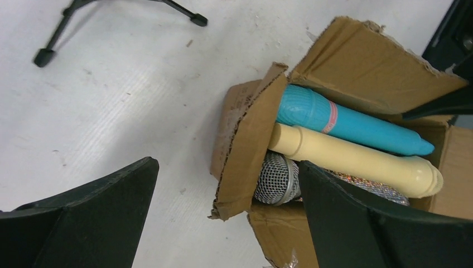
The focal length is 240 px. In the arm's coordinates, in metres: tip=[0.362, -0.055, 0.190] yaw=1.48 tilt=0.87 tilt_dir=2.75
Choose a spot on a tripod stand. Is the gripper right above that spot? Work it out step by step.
Tripod stand: pixel (44, 55)
Where the gripper would land: (186, 140)
Error right in the image ≈ -0.149 m
Error up in the image ≈ 0.093 m
Image right, in the arm's axes = (cos(yaw), sin(yaw)) = (cos(1.48), sin(1.48)) = (0.091, 0.996)
Image up, in the arm's axes = (-sin(yaw), cos(yaw)) = (-0.996, 0.091)
Move = error right × image right + error up × image up = -0.149 × (0.091, 0.996) + 0.093 × (-0.996, 0.091) = (-0.106, -0.140) m
New position = tip + move = (0.362, -0.055) + (-0.106, -0.140) = (0.256, -0.195) m
Length of the move = √((-0.106)² + (-0.140)²) = 0.176 m
Lined up (within 0.02 m)? 0.176 ≥ 0.02, so no
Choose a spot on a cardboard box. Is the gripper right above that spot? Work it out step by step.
Cardboard box: pixel (355, 67)
Where the gripper would land: (186, 140)
Error right in the image ≈ 0.108 m
Error up in the image ≈ 0.069 m
Image right, in the arm's axes = (cos(yaw), sin(yaw)) = (cos(1.48), sin(1.48)) = (0.091, 0.996)
Image up, in the arm's axes = (-sin(yaw), cos(yaw)) = (-0.996, 0.091)
Move = error right × image right + error up × image up = 0.108 × (0.091, 0.996) + 0.069 × (-0.996, 0.091) = (-0.059, 0.114) m
New position = tip + move = (0.362, -0.055) + (-0.059, 0.114) = (0.303, 0.059) m
Length of the move = √((-0.059)² + 0.114²) = 0.128 m
Lined up (within 0.02 m)? 0.128 ≥ 0.02, so no
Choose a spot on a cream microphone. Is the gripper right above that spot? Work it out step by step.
Cream microphone: pixel (408, 173)
Where the gripper would land: (186, 140)
Error right in the image ≈ 0.220 m
Error up in the image ≈ -0.029 m
Image right, in the arm's axes = (cos(yaw), sin(yaw)) = (cos(1.48), sin(1.48)) = (0.091, 0.996)
Image up, in the arm's axes = (-sin(yaw), cos(yaw)) = (-0.996, 0.091)
Move = error right × image right + error up × image up = 0.220 × (0.091, 0.996) + (-0.029) × (-0.996, 0.091) = (0.049, 0.216) m
New position = tip + move = (0.362, -0.055) + (0.049, 0.216) = (0.411, 0.161) m
Length of the move = √(0.049² + 0.216²) = 0.221 m
Lined up (within 0.02 m)? 0.221 ≥ 0.02, so no
